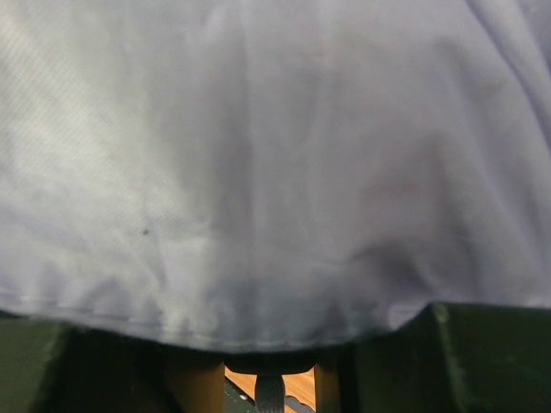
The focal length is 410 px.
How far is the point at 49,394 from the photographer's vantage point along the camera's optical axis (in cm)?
3.0

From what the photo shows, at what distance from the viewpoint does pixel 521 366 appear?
0.032 meters

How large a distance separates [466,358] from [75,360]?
0.101 feet

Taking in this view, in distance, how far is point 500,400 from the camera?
0.099ft

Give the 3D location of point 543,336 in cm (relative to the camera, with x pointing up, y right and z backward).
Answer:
(-1.1, 2.2, -3.4)

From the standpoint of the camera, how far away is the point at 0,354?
0.105ft

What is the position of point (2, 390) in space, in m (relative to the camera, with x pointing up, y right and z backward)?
(-0.014, -0.021, -0.030)

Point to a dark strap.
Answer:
(270, 395)

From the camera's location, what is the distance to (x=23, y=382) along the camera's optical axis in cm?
3.1

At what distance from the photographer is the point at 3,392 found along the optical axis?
0.099 feet

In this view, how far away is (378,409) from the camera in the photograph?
1.18 inches

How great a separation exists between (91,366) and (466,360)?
0.029 meters

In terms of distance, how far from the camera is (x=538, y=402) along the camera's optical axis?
0.098 feet
